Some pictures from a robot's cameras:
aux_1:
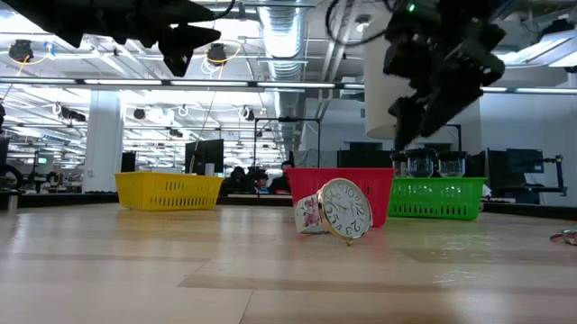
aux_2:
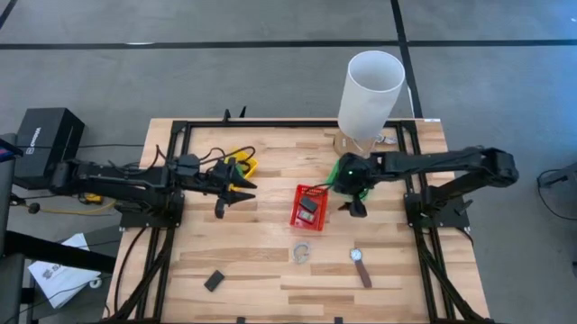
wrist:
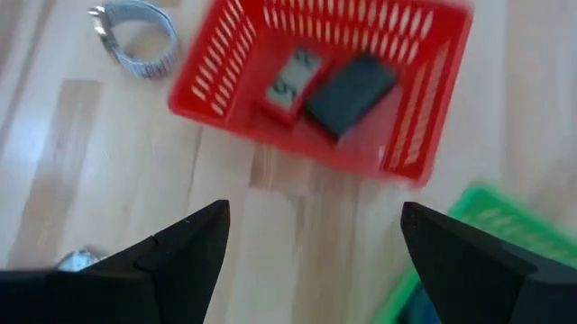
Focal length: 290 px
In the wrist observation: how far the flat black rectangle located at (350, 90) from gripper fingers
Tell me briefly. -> It measures 12.2 centimetres.
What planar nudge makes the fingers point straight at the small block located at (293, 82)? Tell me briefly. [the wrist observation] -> Move 0.8 centimetres left and 3.7 centimetres up.
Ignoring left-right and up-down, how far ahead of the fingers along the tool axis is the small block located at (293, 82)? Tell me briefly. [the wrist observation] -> The small block located at (293, 82) is 12.5 centimetres ahead.
